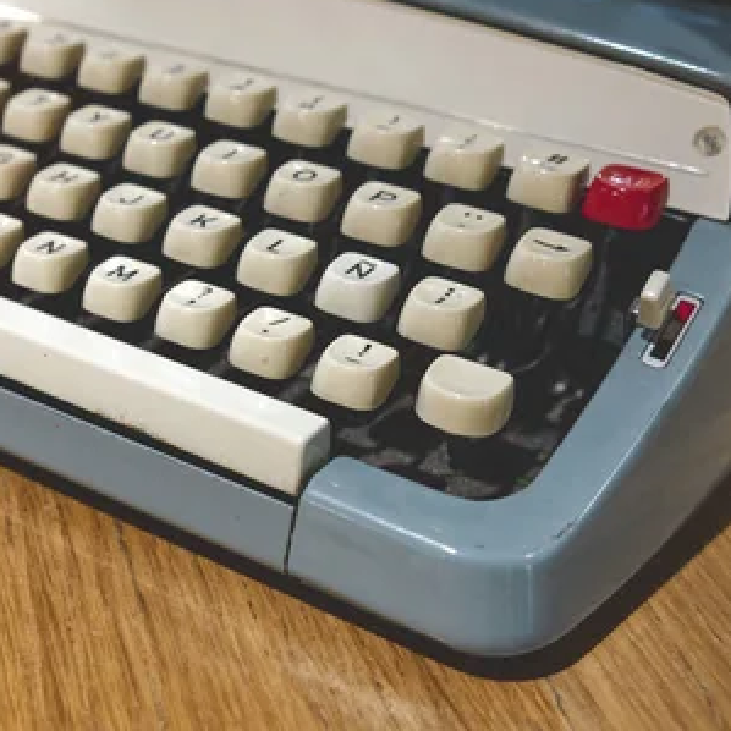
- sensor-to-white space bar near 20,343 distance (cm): 41.3
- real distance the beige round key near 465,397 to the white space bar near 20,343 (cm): 9.3
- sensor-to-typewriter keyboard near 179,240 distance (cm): 41.4
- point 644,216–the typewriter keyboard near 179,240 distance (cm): 9.0
